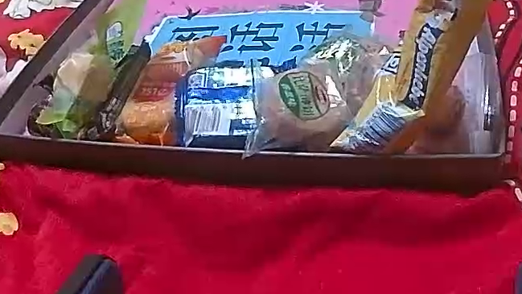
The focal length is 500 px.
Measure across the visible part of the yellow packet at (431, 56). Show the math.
Physical span ≈ 2.6 cm
Edge pixels: (402, 41), (457, 70)
Span in the image = √((457 − 402)² + (70 − 41)²) = 62 px
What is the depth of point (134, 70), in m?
0.292
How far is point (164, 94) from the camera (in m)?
0.272
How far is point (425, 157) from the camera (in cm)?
21.1
